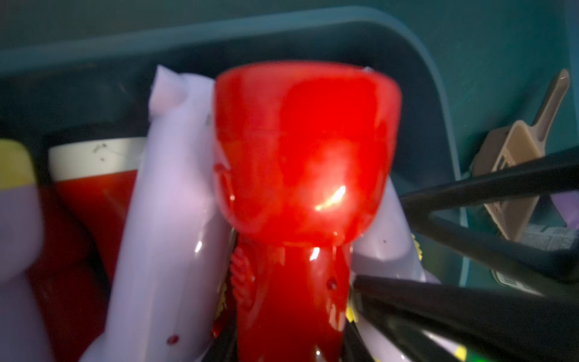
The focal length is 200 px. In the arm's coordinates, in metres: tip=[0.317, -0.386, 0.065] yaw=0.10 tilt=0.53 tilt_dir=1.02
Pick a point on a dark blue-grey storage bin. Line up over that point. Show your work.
Dark blue-grey storage bin: at (71, 83)
Where the gripper would land: (262, 260)
Gap right in the picture ≈ -0.086 m
Gap up in the picture ≈ 0.092 m
Picture right, in the arm's axes = (cos(yaw), sin(yaw)) = (cos(0.10), sin(0.10)) = (0.995, 0.100)
Picture up, in the arm's axes = (-sin(yaw), cos(yaw)) = (-0.100, 0.995)
Move = gap right × picture right + gap up × picture up = -0.086 × (0.995, 0.100) + 0.092 × (-0.100, 0.995) = (-0.095, 0.083) m
New position = tip + move = (0.317, -0.386) + (-0.095, 0.083) = (0.222, -0.303) m
Length of the move = √((-0.095)² + 0.083²) = 0.126 m
Lined up already (within 0.02 m)? 0.126 ≥ 0.02, so no
